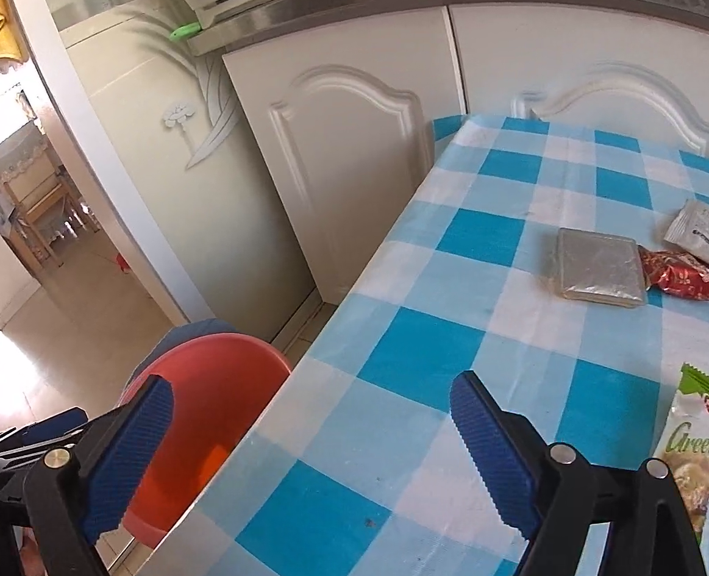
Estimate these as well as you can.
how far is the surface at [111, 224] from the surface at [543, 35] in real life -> Roughly 743 mm in a straight line.
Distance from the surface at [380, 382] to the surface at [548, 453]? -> I'd say 132 mm.
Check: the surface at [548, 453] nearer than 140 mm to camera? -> Yep.
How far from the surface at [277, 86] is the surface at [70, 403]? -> It's about 1288 mm.
